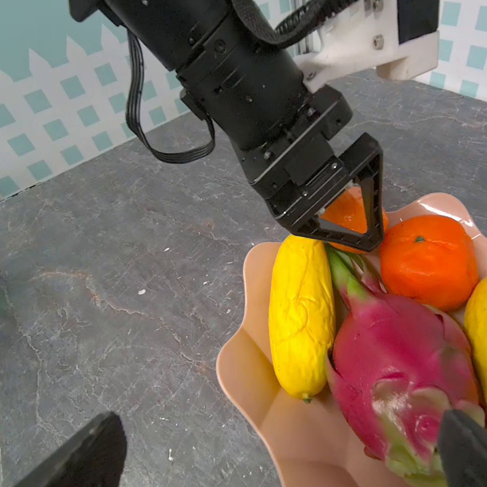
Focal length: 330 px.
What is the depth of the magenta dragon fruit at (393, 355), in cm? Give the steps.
Physical size ≈ 8.2 cm
Opposite edges: (349, 424), (426, 306)
Size in pixels = √((426 − 349)² + (424 − 306)²) = 141 px
Depth = focal length × physical size / size in pixels = 330 × 8.2 / 141 = 19.2 cm
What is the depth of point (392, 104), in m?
0.551
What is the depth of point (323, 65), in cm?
19.8
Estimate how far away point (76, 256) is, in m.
0.424
